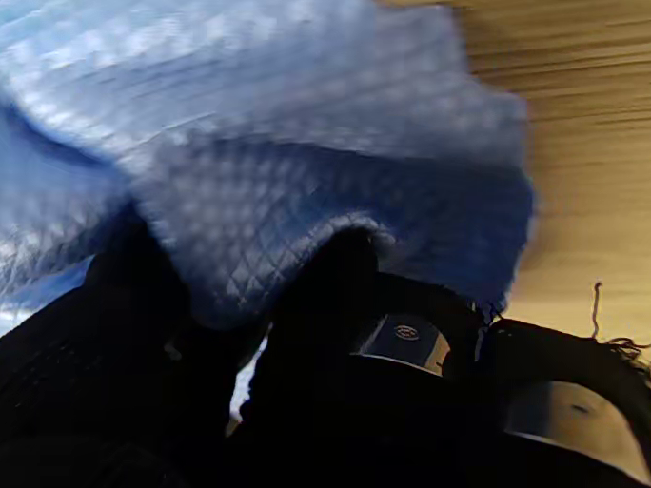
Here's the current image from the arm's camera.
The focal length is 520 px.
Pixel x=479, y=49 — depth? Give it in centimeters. Pixel x=479, y=49 sits about 8.1cm away.
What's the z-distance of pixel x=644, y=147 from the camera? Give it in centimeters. 9.5cm from the camera.
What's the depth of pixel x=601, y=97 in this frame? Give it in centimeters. 8.7cm, roughly.
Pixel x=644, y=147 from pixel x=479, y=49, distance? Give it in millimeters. Roughly 35mm.
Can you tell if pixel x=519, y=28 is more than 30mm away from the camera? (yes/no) Yes
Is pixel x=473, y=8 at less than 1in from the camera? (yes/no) No
